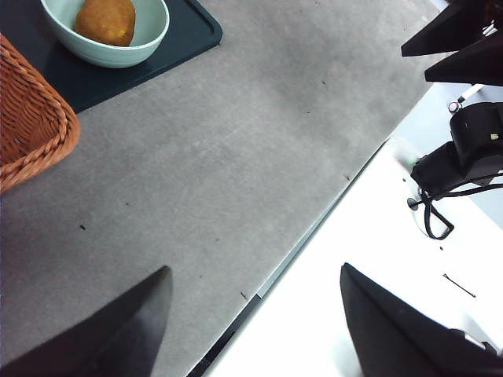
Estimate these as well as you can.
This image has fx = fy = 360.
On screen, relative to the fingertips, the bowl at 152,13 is higher.
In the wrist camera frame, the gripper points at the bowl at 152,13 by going up.
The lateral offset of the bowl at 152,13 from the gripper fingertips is 11.6 cm left.
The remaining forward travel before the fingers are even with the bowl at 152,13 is 33.3 cm.
